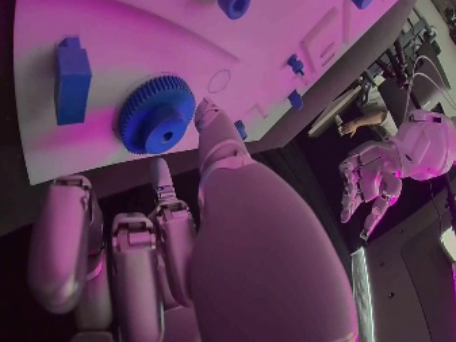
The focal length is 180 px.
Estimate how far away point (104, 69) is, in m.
0.079
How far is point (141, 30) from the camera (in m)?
0.075
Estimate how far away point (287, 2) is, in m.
0.095
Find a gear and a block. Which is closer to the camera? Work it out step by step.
Gear: pixel (156, 115), depth ≈ 11.3 cm
Block: pixel (72, 77), depth ≈ 5.0 cm
Depths: 5.0 < 11.3
Closer: block
